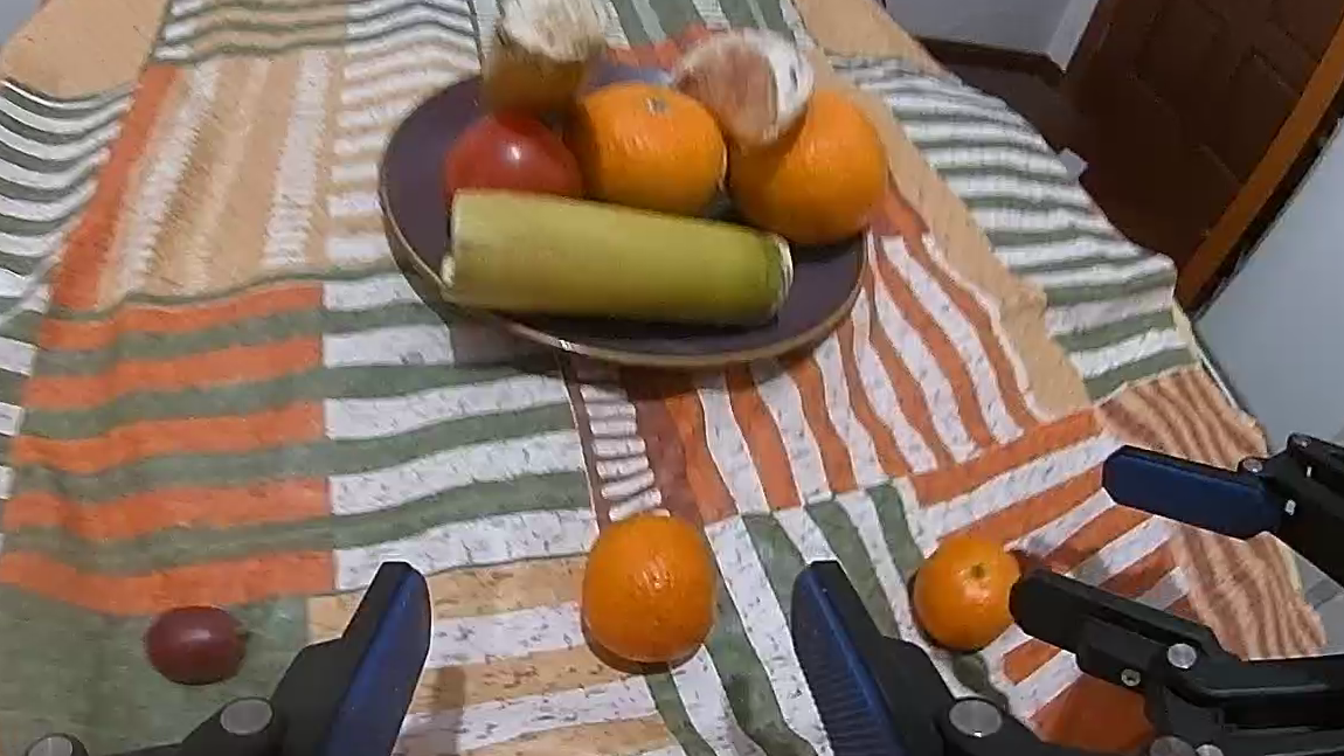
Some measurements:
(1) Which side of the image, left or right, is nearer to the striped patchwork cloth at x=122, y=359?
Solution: left
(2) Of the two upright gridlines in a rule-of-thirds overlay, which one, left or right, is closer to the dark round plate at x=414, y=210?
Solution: left
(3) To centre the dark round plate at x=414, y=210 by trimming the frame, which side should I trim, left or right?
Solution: right
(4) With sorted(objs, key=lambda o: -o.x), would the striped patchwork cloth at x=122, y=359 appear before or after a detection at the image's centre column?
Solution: after
